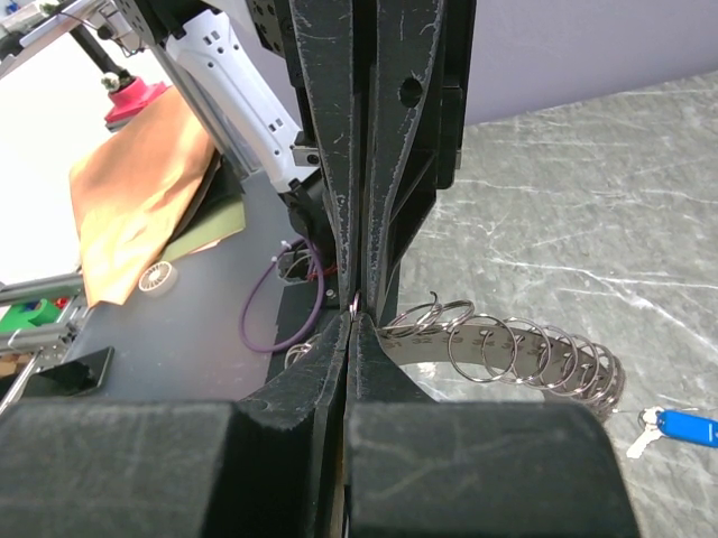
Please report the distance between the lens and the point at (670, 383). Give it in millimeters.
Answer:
389mm.
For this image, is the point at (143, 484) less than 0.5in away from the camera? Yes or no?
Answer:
No.
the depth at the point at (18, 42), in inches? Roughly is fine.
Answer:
26in.
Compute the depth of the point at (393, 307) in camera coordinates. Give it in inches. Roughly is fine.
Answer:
22in.
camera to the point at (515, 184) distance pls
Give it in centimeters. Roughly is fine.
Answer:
62cm.
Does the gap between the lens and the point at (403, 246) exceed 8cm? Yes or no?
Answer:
Yes.
